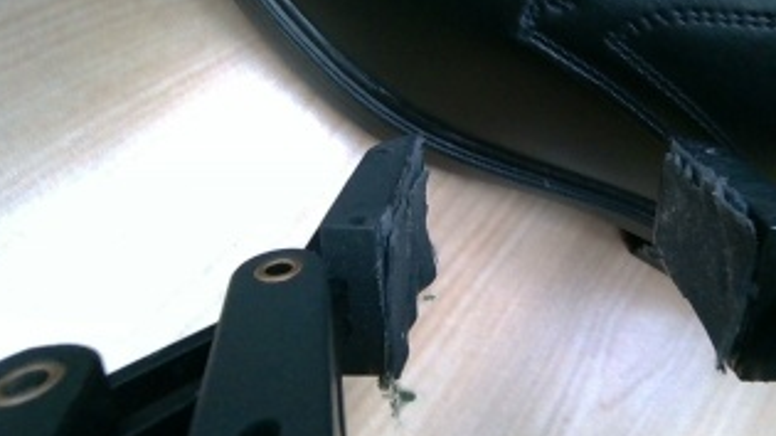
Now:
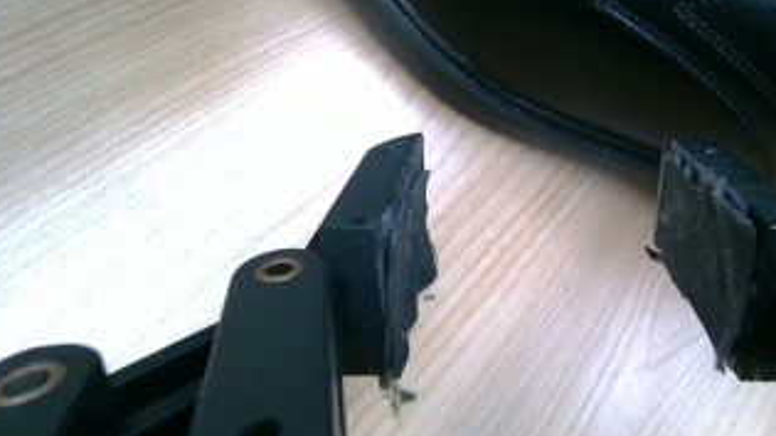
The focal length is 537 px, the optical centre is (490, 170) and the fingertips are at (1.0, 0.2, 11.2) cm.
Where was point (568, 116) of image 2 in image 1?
[504, 150]
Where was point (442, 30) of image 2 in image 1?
[358, 62]
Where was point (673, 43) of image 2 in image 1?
[606, 77]
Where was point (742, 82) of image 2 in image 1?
[683, 120]
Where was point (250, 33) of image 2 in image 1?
[144, 71]
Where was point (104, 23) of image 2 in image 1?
out of view
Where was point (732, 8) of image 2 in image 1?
[668, 39]
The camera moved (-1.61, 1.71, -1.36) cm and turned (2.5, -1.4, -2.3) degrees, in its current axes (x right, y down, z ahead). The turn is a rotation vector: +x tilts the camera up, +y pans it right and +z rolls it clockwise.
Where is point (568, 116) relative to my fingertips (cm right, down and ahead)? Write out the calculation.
In image 1: (504, 150)
Lens distortion: small
Without the rotation = (504, 150) rotated by (-2.5, 1.4, 2.3) degrees = (517, 174)
Shift in y = 174 - 116 = 58 px
Pixels from centre = 174 - 170 = 4 px
Depth = (focal length * move down - pixels from centre * move ahead) / shift = (537 * 1.71 - 4 * (-1.36)) / 58 = (918.27 - (-5.44)) / 58 = 923.71 / 58 = 15.9 cm
Right of the camera = (x - centre x) * depth / focal length = (568 - 490) * 15.9 / 537 = 2.3 cm
Down from the camera = (y - centre y) * depth / focal length = (116 - 170) * 15.9 / 537 = -1.6 cm
From the fingertips = (right, down, depth) - fingertips = (2.3, -1.6, 15.9) - (1.0, 0.2, 11.2) = (1.3, -1.8, 4.7) cm
Would the fingertips close on that exact spot? no
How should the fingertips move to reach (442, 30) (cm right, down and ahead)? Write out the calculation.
In image 1: (358, 62)
Lens distortion: small
Without the rotation = (358, 62) rotated by (-2.5, 1.4, 2.3) degrees = (377, 82)
Shift in x = 377 - 442 = -65 px
Pixels from centre = 377 - 490 = -113 px
Depth = (focal length * move right - pixels from centre * move ahead) / shift = (537 * (-1.61) - (-113) * (-1.36)) / (-65) = (-864.57 - 153.68) / (-65) = -1018.25 / (-65) = 15.7 cm
Right of the camera = (x - centre x) * depth / focal length = (442 - 490) * 15.7 / 537 = -1.4 cm
Down from the camera = (y - centre y) * depth / focal length = (30 - 170) * 15.7 / 537 = -4.1 cm
From the fingertips = (right, down, depth) - fingertips = (-1.4, -4.1, 15.7) - (1.0, 0.2, 11.2) = (-2.4, -4.3, 4.5) cm
Would the fingertips close on that exact spot? no
